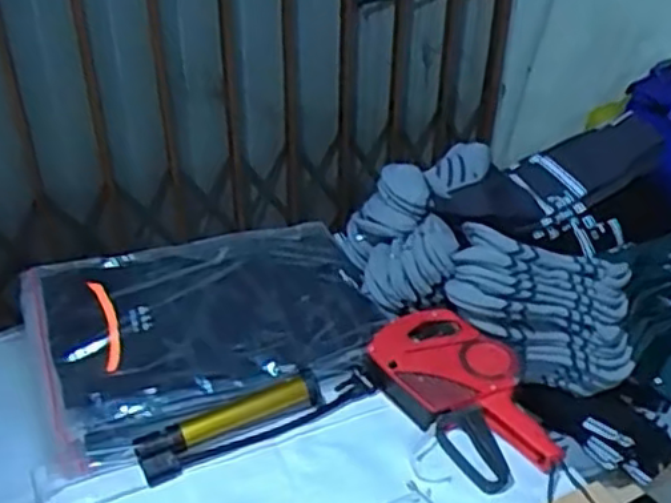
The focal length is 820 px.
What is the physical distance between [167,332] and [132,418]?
0.131 metres

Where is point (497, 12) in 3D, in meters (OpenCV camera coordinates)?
(0.434, -0.641, 2.181)

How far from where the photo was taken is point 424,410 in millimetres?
839

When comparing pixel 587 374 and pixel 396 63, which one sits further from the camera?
pixel 396 63

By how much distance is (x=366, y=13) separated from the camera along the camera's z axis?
2.087 metres

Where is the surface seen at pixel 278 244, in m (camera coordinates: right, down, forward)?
(-0.073, -0.009, 1.053)

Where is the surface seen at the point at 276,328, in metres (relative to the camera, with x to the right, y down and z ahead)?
(-0.066, 0.085, 0.908)

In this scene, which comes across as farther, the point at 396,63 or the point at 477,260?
the point at 396,63

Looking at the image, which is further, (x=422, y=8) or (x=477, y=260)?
(x=422, y=8)

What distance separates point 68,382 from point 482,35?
1.682 m

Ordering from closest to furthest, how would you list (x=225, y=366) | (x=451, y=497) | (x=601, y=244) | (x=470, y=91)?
(x=451, y=497)
(x=225, y=366)
(x=601, y=244)
(x=470, y=91)

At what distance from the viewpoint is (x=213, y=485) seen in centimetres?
77.0

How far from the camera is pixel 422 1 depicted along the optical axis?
6.645 feet

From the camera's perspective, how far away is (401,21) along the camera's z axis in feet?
6.867

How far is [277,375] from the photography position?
2.835 ft

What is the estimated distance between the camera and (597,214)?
46.42 inches

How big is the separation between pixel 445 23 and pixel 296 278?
4.475ft

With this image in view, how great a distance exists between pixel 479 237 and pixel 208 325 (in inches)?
12.50

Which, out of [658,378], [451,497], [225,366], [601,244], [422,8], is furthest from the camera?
[422,8]

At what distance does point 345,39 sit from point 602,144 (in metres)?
1.088

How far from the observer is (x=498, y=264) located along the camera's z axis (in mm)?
867

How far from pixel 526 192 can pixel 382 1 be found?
1064 mm

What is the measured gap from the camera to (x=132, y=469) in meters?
0.783
